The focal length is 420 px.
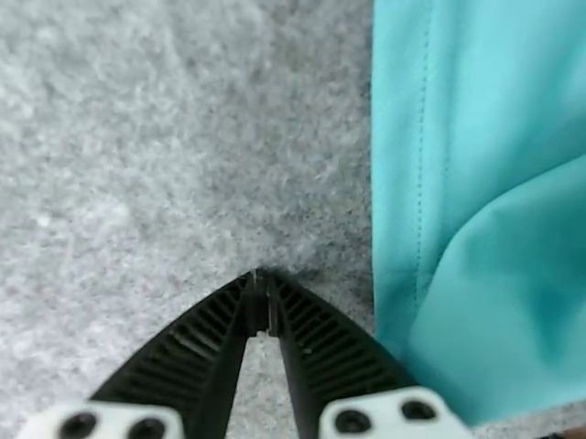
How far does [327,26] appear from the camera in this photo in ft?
0.336

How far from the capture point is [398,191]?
11.4 cm

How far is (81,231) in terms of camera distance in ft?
0.398

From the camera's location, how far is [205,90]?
0.352 ft

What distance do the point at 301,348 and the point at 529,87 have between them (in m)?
0.085

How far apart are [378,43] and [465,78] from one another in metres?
0.024

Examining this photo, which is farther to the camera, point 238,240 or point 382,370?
point 238,240

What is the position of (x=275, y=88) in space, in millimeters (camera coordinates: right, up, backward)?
(-2, 33, -107)

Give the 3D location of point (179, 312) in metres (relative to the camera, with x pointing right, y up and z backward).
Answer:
(-0.032, -0.031, -0.131)

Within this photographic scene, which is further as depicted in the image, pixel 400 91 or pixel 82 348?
pixel 82 348

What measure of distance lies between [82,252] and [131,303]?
2.1 cm

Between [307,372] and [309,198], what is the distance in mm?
48

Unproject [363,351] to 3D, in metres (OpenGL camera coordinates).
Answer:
(0.018, -0.030, -0.092)

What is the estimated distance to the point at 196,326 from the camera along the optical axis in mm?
101

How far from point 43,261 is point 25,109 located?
0.045 meters

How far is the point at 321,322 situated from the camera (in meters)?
0.102

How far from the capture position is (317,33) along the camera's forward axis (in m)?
0.103

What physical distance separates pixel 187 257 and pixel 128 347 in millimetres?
39

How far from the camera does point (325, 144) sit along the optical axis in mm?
112

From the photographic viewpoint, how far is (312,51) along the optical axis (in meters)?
0.104

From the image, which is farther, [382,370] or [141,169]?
[141,169]
